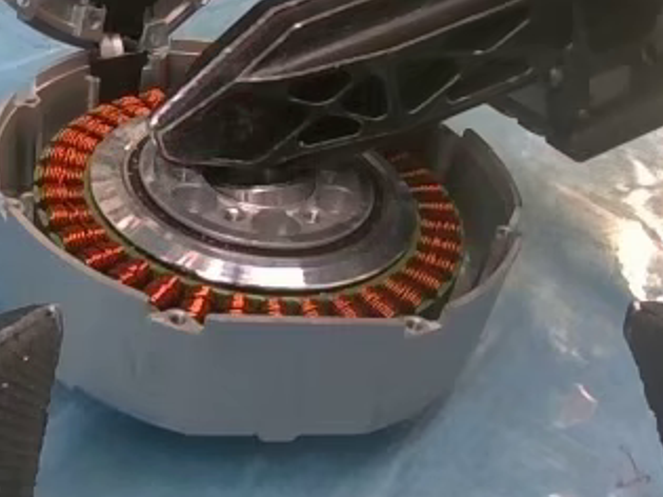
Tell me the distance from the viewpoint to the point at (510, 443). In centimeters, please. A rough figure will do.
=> About 15 centimeters.
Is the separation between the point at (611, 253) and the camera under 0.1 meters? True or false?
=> False
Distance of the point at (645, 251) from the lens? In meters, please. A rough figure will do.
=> Close to 0.21 meters.
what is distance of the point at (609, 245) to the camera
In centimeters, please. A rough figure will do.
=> I'd estimate 21 centimeters.
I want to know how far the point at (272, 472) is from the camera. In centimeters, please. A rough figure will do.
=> I'd estimate 13 centimeters.
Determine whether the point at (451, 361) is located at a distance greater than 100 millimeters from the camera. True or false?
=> True
